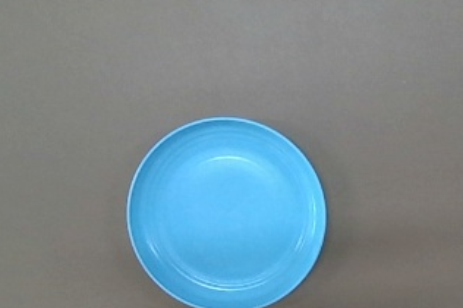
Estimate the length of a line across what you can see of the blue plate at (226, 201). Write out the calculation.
Physical size ≈ 19.7 cm
Edges: (128, 214), (326, 214)
Size in pixels = 326 - 128 = 198 px
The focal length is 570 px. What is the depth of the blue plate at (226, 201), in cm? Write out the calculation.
Depth = focal length * physical size / size in pixels = 570 * 19.7 / 198 = 56.7 cm
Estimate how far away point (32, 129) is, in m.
0.58
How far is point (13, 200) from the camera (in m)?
0.59
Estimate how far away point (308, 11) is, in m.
0.55
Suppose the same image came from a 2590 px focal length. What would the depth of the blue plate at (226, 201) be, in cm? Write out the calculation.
Depth = focal length * physical size / size in pixels = 2590 * 19.7 / 198 = 257.7 cm
